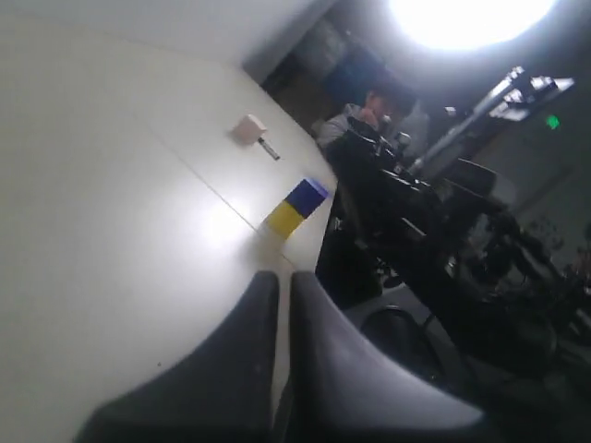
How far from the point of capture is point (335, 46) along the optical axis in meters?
2.403

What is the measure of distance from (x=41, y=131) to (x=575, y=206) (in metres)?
3.438

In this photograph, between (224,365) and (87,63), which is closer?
(224,365)

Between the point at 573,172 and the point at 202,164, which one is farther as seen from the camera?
the point at 573,172

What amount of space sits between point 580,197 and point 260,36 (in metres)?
2.665

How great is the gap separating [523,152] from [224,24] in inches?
101.51

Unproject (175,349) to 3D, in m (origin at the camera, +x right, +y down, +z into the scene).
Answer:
(-0.120, 0.151, 0.464)

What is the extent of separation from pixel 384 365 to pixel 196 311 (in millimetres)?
486

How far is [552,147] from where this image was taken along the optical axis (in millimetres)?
3133

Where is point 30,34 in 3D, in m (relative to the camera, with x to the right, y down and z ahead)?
(-0.430, -0.272, 0.749)

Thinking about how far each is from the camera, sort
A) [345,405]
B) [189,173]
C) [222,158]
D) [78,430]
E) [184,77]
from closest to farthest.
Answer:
[345,405] < [78,430] < [189,173] < [222,158] < [184,77]

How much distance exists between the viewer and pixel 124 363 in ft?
1.335

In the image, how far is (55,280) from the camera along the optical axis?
42.4cm

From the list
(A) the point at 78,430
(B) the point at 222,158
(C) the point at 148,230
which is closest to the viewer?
(A) the point at 78,430

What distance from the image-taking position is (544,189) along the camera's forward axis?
320.1cm

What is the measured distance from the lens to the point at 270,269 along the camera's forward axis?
73.9 centimetres

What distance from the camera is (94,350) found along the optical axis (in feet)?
1.297

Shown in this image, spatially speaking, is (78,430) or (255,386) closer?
(255,386)

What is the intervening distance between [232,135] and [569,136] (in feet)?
9.290

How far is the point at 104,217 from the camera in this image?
0.541 metres

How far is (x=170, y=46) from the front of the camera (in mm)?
1224

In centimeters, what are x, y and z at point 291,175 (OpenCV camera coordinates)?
(-0.7, -6.9, 124.3)

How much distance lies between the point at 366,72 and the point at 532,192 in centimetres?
166.0
